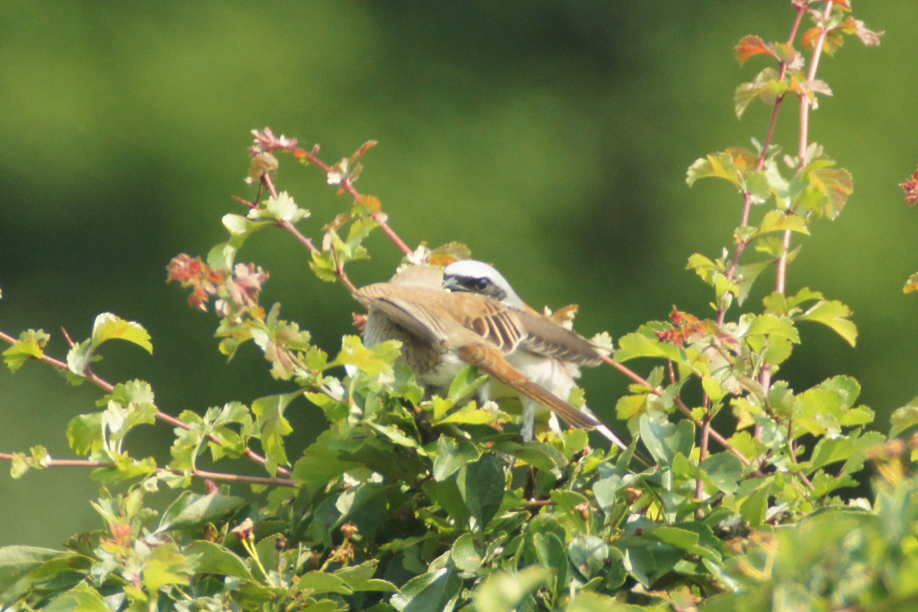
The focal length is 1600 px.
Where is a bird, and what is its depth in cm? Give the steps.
Location: (469, 337)
Edges: (355, 291), (625, 445)
Size in pixels = sqrt((625 - 355)^2 + (445 - 291)^2) = 311 px
True size ≈ 13.6 cm
Depth = focal length * true size / size in pixels = 1600 * 13.6 / 311 = 70.0 cm
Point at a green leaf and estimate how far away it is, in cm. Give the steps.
Location: (196, 510)
Edges: (160, 520), (243, 499)
Size in pixels = sqrt((243 - 160)^2 + (520 - 499)^2) = 86 px
True size ≈ 3.2 cm
Depth = focal length * true size / size in pixels = 1600 * 3.2 / 86 = 59.5 cm
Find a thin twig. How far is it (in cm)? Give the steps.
Location: (678, 403)
Edges: (604, 355), (749, 462)
Size in pixels = sqrt((749 - 604)^2 + (462 - 355)^2) = 180 px
True size ≈ 6.8 cm
Depth = focal length * true size / size in pixels = 1600 * 6.8 / 180 = 60.4 cm
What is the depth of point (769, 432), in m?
0.578
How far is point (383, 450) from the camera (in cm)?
56.7
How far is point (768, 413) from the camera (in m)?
0.582
